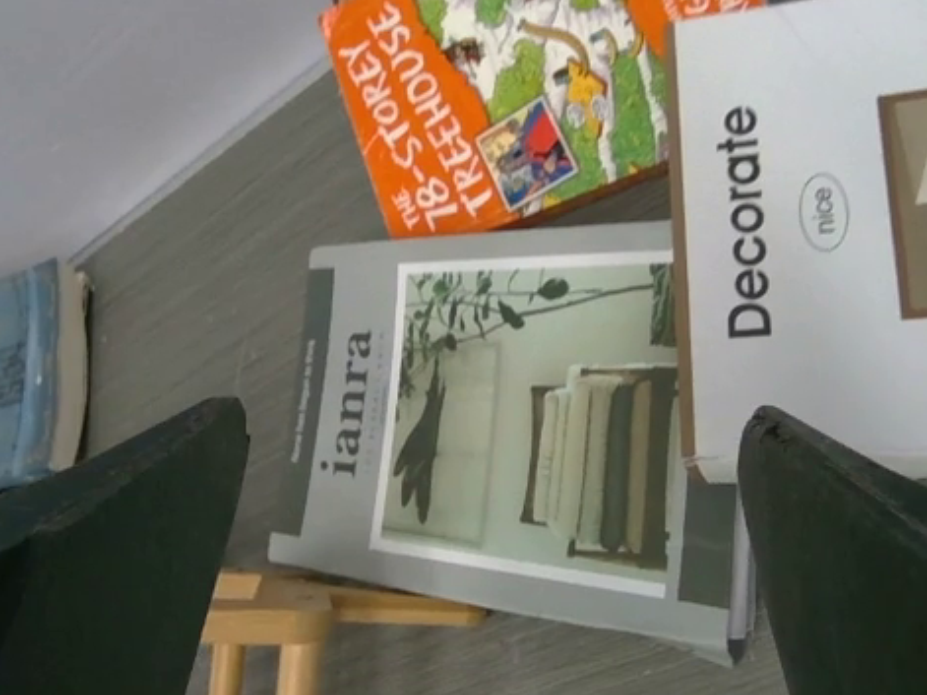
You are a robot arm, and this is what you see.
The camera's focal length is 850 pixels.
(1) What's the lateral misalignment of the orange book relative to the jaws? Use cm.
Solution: 0.2 centimetres to the right to line up with the orange book.
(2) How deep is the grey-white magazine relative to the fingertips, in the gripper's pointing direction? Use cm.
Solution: 9.0 centimetres forward.
